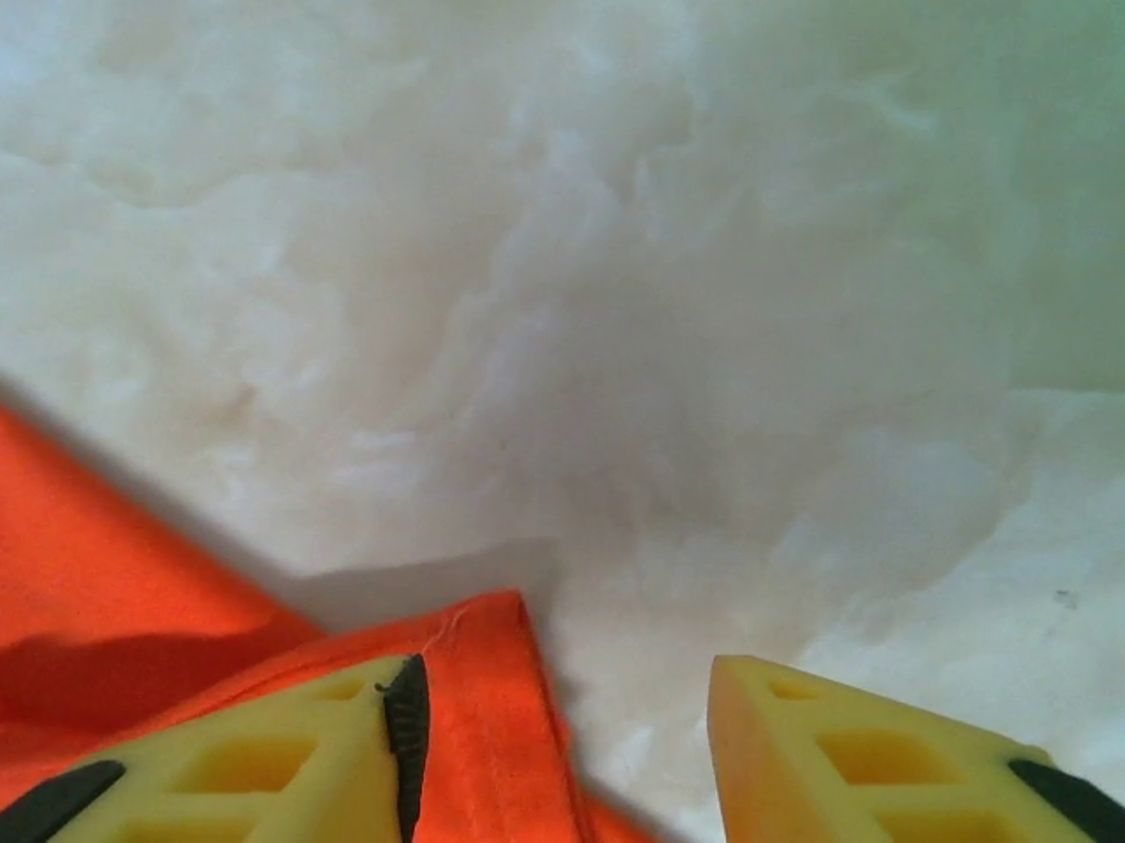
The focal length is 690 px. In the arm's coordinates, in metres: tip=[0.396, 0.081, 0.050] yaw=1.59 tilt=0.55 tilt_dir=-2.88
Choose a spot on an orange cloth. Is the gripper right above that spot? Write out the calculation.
Orange cloth: at (130, 636)
Going straight down, the gripper lands at: (595, 631)
Offset right in the image ≈ -0.092 m
Offset up in the image ≈ -0.002 m
Image right, in the arm's axes = (cos(yaw), sin(yaw)) = (cos(1.59), sin(1.59)) = (-0.019, 1.000)
Image up, in the arm's axes = (-sin(yaw), cos(yaw)) = (-1.000, -0.019)
Move = offset right * image right + offset up * image up = -0.092 * (-0.019, 1.000) + (-0.002) * (-1.000, -0.019) = (0.004, -0.092) m
Goal = tip + move = (0.396, 0.081) + (0.004, -0.092) = (0.400, -0.011) m
Length of the move = sqrt(0.004^2 + (-0.092)^2) = 0.092 m
Lined up (within 0.02 m)? 0.092 >= 0.02, so no
